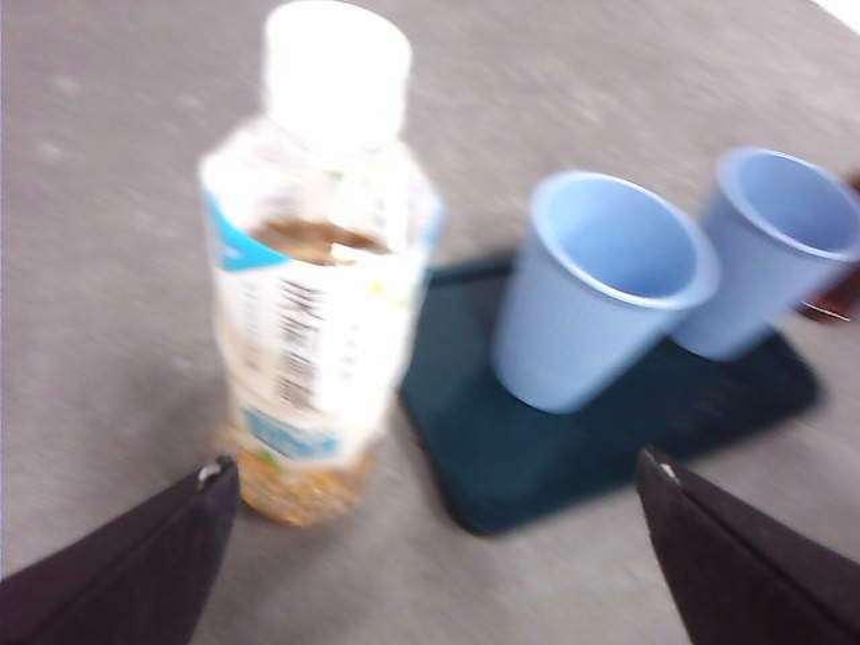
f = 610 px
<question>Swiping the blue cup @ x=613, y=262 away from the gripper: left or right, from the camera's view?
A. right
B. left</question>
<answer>A</answer>
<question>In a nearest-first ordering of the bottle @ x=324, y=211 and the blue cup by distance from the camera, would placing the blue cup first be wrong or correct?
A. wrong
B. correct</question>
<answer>A</answer>
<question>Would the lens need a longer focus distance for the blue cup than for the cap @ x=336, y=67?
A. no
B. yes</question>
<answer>B</answer>
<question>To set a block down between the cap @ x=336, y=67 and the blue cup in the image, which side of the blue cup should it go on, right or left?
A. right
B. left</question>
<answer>B</answer>
